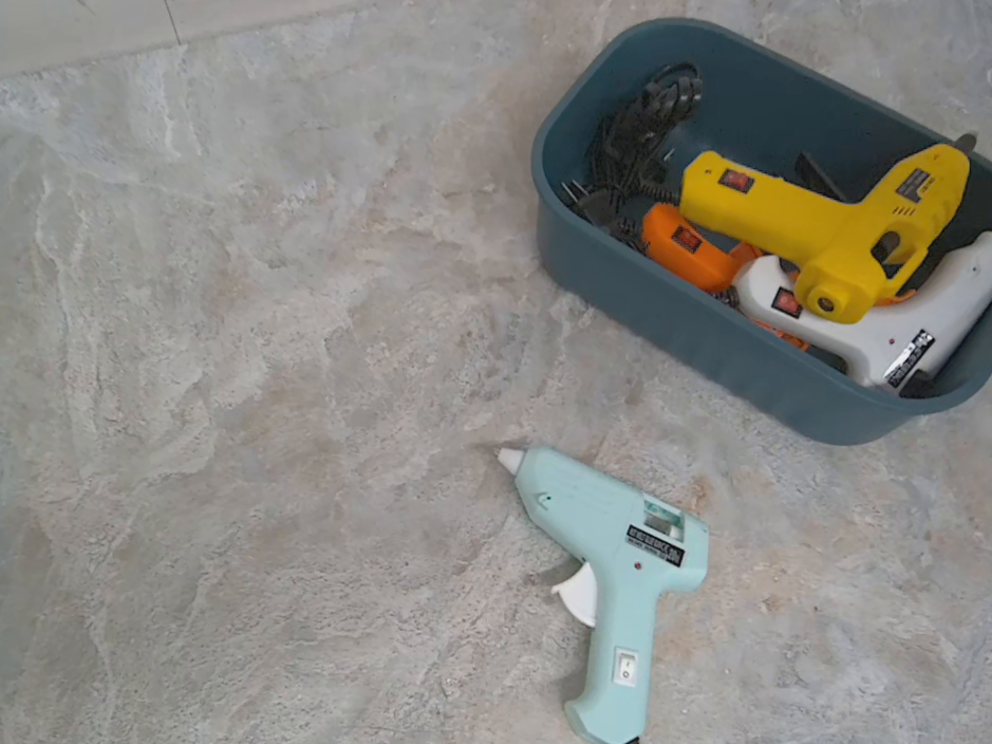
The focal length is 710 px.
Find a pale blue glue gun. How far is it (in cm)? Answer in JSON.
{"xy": [640, 545], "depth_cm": 33.1}
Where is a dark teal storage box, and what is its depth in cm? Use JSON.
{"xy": [773, 110], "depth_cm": 41.1}
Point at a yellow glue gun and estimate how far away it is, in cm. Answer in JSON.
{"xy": [858, 246], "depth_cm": 34.7}
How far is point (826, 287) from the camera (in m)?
0.343
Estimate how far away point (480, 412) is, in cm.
37.9
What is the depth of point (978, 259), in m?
0.355
